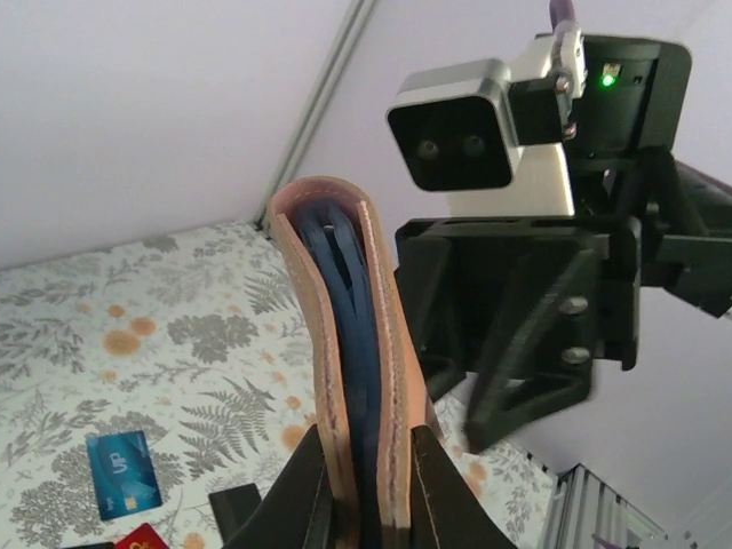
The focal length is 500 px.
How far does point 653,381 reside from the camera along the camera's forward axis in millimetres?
746

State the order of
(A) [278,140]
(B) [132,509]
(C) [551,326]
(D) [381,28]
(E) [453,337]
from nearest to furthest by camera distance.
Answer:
(C) [551,326] → (E) [453,337] → (B) [132,509] → (D) [381,28] → (A) [278,140]

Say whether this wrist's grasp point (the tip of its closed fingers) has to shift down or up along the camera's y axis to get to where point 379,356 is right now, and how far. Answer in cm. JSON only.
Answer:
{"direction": "up", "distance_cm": 2.1}

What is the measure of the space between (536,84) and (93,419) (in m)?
0.512

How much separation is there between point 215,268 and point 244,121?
9.19 inches

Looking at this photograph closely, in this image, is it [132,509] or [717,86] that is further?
[717,86]

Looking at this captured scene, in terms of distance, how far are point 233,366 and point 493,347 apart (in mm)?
538

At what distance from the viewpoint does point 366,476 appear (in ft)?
0.234

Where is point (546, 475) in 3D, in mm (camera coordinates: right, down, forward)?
(290, 323, 796)

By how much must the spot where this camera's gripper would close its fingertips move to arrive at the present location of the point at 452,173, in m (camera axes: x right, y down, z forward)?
(0.033, -0.074, 0.099)

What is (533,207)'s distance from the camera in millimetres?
212

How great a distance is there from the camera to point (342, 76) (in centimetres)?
85.3

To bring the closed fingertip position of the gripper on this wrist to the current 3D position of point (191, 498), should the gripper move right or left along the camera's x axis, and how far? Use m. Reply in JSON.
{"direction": "left", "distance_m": 0.171}

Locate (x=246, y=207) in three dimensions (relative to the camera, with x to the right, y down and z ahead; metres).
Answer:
(-0.226, -0.126, 0.934)

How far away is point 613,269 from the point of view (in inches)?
7.23

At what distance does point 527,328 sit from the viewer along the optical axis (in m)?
0.154

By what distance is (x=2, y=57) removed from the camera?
0.438 m

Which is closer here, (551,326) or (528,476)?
(551,326)

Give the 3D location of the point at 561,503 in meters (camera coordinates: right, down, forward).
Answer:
(0.292, 0.343, 0.738)

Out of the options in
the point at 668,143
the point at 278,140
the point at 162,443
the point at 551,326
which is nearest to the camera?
the point at 551,326

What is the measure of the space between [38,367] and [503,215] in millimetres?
511

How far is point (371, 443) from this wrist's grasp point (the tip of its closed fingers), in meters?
0.021

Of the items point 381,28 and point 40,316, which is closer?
point 40,316

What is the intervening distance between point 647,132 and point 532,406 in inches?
6.11

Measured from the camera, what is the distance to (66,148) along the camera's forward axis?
1.810ft

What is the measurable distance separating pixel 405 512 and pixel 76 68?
584 mm

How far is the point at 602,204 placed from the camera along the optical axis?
9.65 inches
